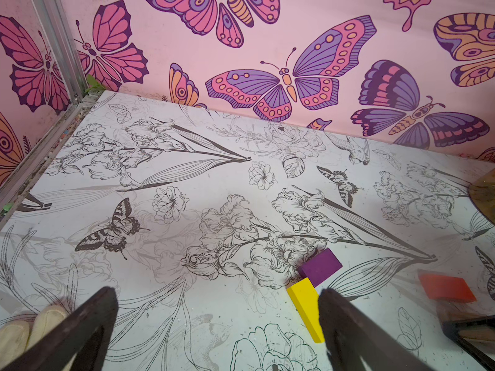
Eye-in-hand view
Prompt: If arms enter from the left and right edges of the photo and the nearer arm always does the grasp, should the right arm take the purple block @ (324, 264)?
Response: yes

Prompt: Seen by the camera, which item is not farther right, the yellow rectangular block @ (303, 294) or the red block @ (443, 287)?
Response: the yellow rectangular block

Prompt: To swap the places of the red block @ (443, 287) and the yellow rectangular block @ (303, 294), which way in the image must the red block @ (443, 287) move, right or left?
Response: left

